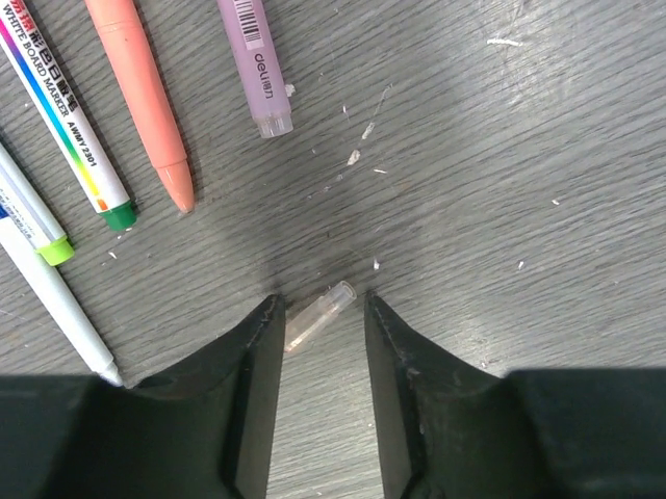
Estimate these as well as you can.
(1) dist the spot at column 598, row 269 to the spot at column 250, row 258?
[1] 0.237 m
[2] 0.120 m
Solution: [2]
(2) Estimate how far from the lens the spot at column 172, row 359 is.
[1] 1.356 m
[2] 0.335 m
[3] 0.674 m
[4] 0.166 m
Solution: [4]
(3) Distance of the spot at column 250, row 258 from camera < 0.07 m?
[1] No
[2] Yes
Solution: [1]
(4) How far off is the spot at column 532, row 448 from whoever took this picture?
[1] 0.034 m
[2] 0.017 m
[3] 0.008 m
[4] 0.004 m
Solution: [1]
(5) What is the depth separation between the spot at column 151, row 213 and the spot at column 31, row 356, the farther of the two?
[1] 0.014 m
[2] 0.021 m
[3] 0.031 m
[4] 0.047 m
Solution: [3]
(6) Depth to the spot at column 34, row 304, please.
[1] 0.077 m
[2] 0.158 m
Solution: [2]
